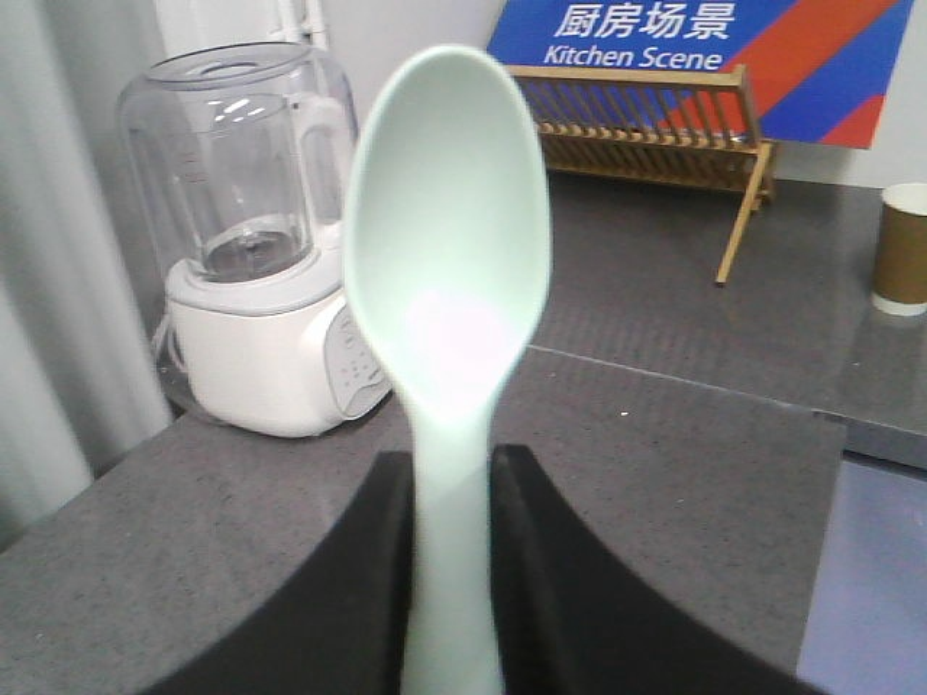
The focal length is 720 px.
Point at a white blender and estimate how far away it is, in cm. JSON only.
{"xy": [239, 133], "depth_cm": 67.6}
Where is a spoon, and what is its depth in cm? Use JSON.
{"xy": [445, 206], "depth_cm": 14.6}
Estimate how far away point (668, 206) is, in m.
1.16
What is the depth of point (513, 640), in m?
0.10
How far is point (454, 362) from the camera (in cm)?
13.6
